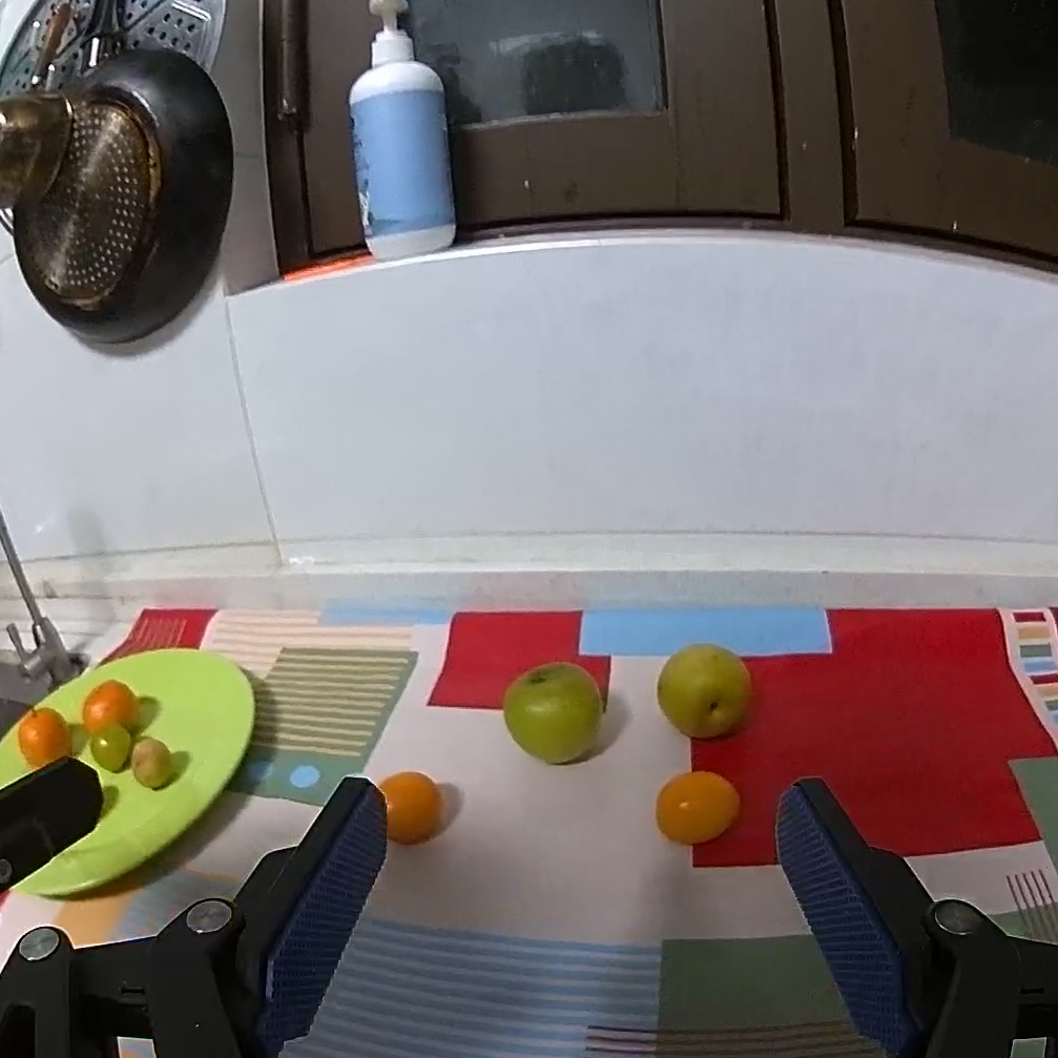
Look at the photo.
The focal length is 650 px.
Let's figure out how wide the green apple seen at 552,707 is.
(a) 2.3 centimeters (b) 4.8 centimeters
(b) 4.8 centimeters

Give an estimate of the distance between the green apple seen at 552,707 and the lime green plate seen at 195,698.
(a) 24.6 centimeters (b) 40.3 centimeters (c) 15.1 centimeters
(a) 24.6 centimeters

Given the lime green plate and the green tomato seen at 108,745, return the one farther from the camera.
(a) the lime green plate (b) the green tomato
(a) the lime green plate

